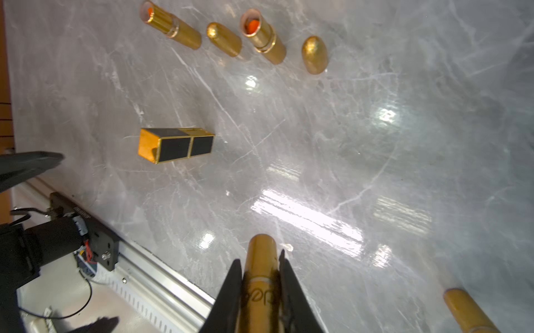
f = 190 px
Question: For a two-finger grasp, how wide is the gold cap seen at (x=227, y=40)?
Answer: Around 1.9 centimetres.

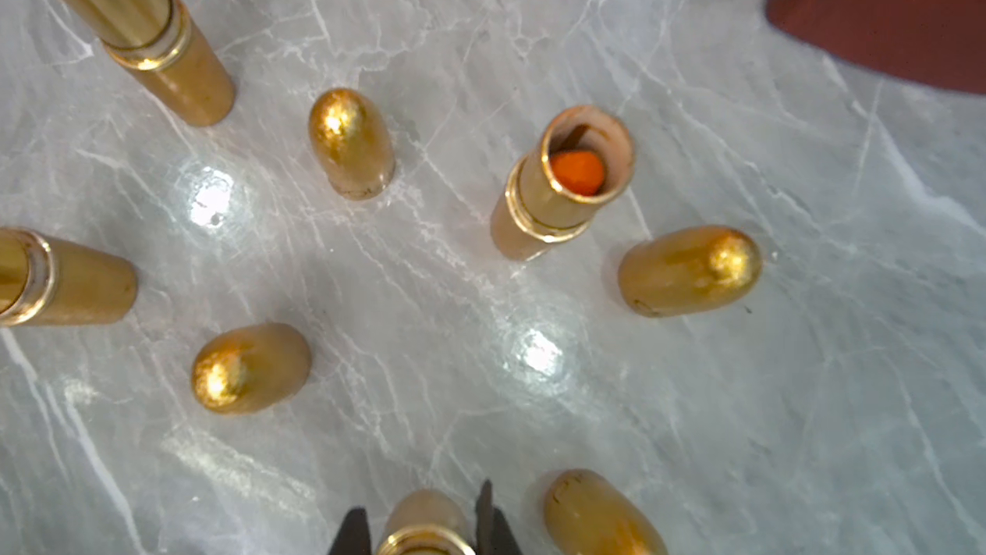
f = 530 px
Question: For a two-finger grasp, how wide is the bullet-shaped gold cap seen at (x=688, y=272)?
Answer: Around 1.7 centimetres.

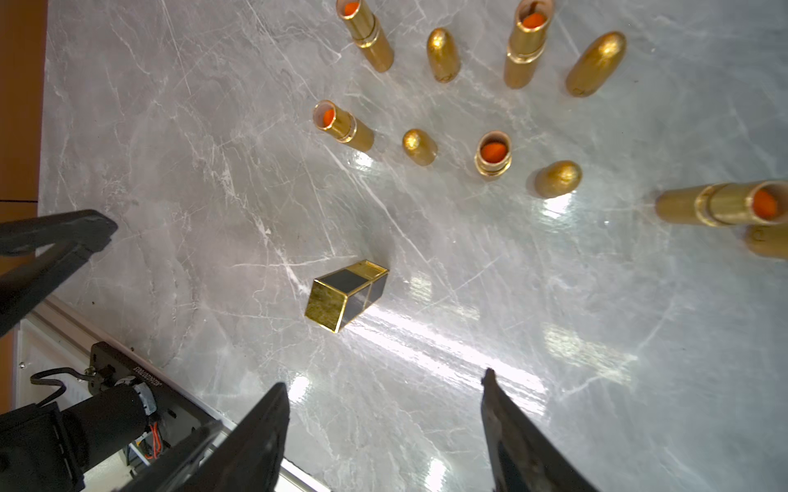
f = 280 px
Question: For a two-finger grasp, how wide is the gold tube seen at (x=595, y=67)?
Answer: Around 1.8 centimetres.

